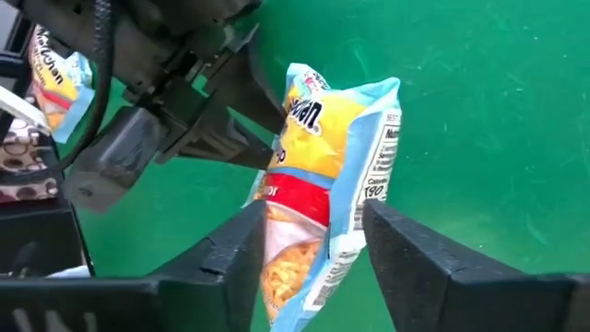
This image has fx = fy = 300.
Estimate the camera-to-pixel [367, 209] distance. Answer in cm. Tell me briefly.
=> 10.2 centimeters, roughly.
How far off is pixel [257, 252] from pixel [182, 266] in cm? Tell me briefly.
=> Close to 3.1 centimeters.
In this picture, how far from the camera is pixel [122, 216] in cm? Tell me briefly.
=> Its depth is about 37.2 centimeters.
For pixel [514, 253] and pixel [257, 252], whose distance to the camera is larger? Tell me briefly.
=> Pixel [514, 253], it's more distant.
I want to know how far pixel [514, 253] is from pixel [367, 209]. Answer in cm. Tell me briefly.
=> ~11.7 centimeters
